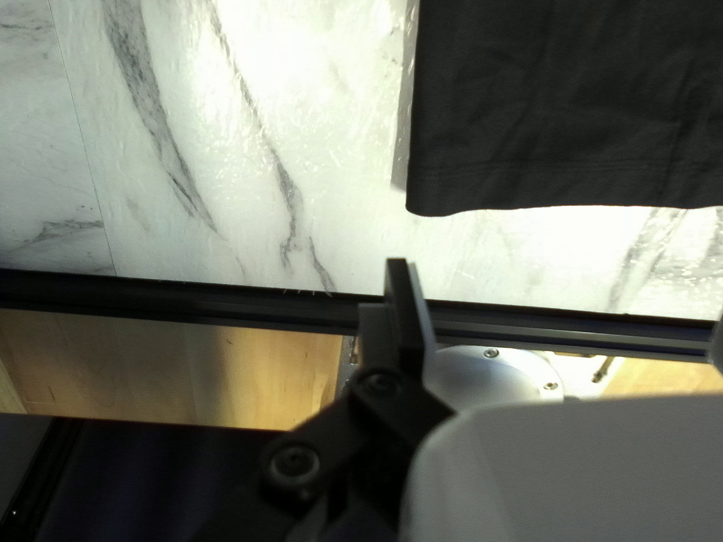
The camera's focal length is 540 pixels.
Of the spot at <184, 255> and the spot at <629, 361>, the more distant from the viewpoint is the spot at <629, 361>.
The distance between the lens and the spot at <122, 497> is 60.2 centimeters.
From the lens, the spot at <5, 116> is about 25.1 centimeters away.
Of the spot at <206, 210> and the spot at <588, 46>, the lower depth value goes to the spot at <588, 46>.
